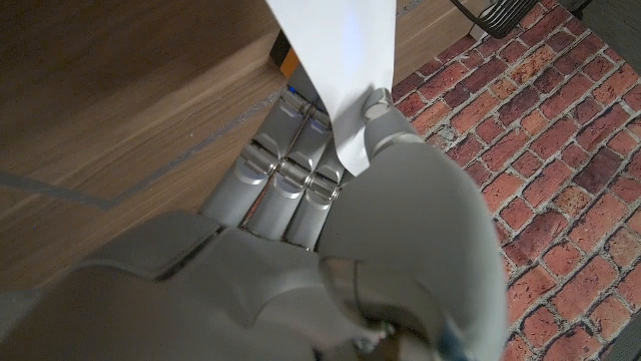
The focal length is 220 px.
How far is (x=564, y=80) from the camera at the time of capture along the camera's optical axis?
0.726 metres

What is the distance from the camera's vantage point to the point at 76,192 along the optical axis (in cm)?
32.3

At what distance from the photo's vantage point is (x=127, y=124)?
0.298 meters

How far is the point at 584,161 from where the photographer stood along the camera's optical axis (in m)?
0.647

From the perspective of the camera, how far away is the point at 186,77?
0.300 m

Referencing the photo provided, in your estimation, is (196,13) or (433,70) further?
(433,70)

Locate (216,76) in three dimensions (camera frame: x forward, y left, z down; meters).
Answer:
(0.326, 0.157, -0.151)

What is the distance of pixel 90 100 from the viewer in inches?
9.96

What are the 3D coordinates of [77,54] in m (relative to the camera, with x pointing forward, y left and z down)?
(0.219, 0.242, -0.121)

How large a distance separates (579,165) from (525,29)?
1.585ft

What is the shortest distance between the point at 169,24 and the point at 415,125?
2.069 feet

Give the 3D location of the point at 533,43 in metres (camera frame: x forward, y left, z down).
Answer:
(0.772, -0.727, -0.464)

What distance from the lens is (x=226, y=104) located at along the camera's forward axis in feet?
1.231

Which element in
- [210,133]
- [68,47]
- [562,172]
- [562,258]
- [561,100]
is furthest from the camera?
[561,100]

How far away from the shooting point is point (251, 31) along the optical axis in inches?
12.14

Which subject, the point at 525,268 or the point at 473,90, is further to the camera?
the point at 473,90

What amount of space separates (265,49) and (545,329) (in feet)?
2.710

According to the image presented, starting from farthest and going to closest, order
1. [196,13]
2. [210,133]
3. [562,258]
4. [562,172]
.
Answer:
[562,172] > [562,258] > [210,133] > [196,13]

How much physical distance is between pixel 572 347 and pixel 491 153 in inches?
18.39

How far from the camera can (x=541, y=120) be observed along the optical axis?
2.278 ft

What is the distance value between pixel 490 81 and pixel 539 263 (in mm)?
533

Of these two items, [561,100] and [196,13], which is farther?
[561,100]

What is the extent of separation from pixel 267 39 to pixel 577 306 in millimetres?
856
